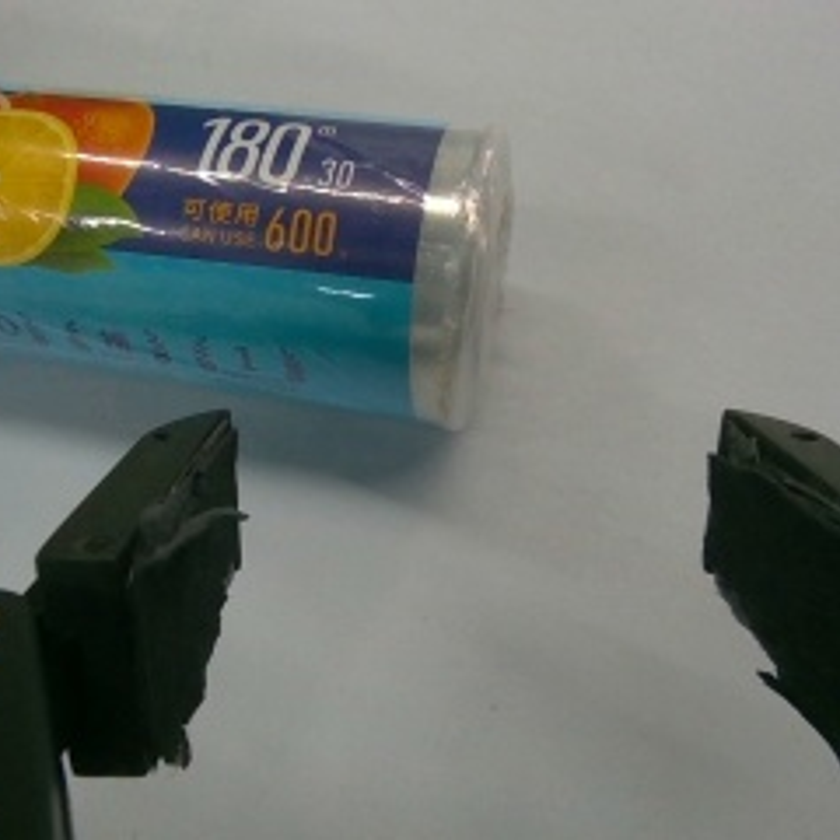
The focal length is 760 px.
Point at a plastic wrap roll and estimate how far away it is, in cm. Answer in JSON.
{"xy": [257, 250], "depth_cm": 13.1}
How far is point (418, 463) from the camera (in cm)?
17.6
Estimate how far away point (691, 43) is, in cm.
21.9
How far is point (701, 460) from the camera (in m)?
0.171
